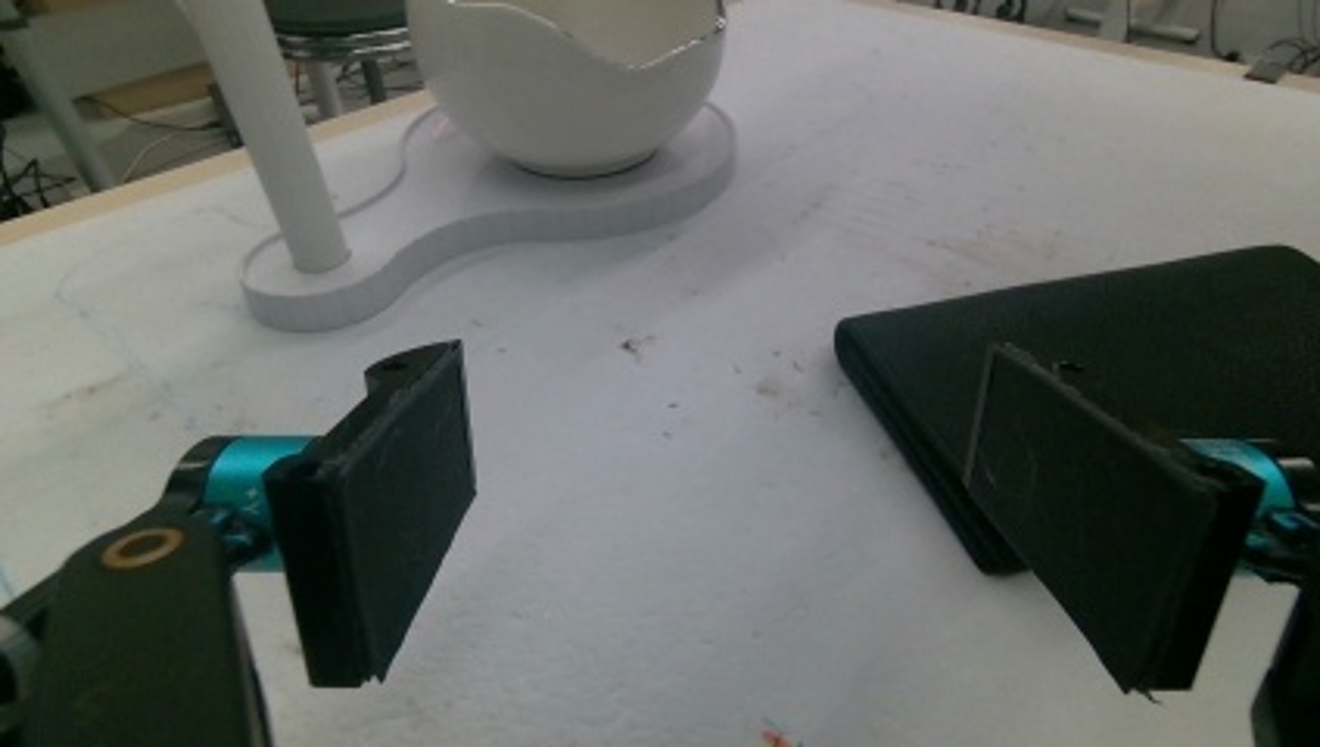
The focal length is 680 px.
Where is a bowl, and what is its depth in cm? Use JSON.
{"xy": [568, 82], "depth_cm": 25.4}
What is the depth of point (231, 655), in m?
0.051
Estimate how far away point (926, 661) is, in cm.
15.6
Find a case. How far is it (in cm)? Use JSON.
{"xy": [1125, 328], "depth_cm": 22.3}
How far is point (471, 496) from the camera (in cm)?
10.9
